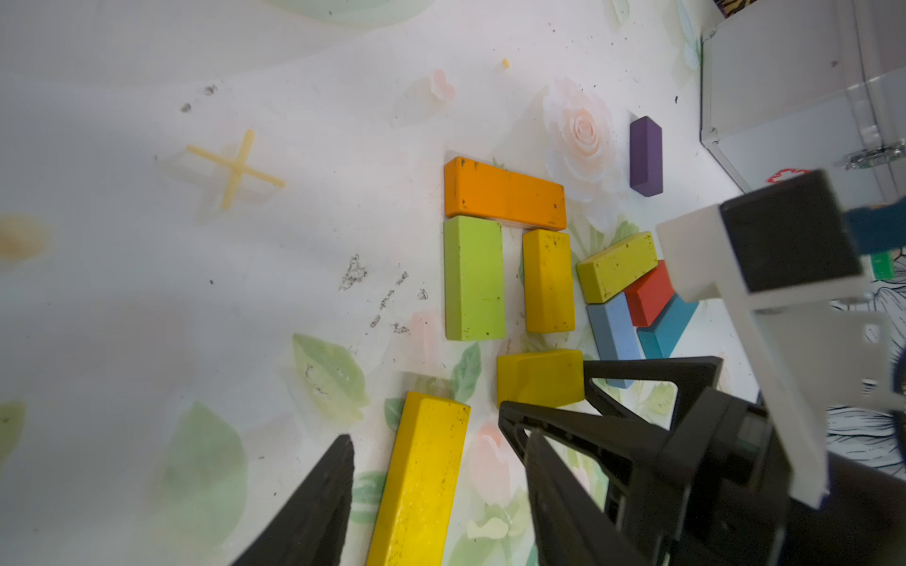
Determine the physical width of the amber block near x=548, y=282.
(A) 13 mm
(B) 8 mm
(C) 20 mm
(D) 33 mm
D
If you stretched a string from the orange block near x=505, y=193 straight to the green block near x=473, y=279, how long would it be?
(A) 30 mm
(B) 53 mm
B
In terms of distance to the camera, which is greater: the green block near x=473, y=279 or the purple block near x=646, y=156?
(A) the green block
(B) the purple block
B
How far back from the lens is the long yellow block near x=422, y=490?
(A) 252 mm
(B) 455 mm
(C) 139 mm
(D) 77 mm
C
